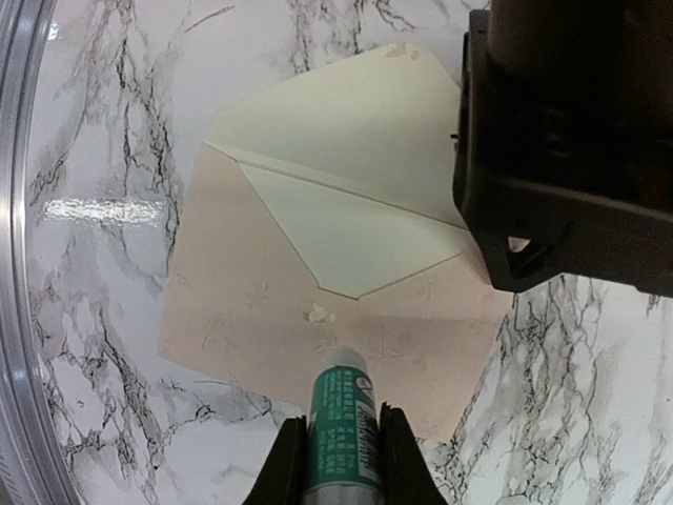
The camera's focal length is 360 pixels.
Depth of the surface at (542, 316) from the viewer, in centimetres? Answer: The distance between the lens and the surface at (542, 316) is 15.9cm.
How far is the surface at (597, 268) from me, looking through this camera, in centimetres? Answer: Relative to the camera, the surface at (597, 268) sits at a depth of 6.0cm.
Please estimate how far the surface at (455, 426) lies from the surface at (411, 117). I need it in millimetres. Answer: The direct distance between the surface at (455, 426) and the surface at (411, 117) works out to 156mm.
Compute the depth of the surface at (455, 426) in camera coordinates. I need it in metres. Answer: The distance from the camera to the surface at (455, 426) is 0.168m.
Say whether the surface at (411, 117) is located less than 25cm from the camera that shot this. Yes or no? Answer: yes
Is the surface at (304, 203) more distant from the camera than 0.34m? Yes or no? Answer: no
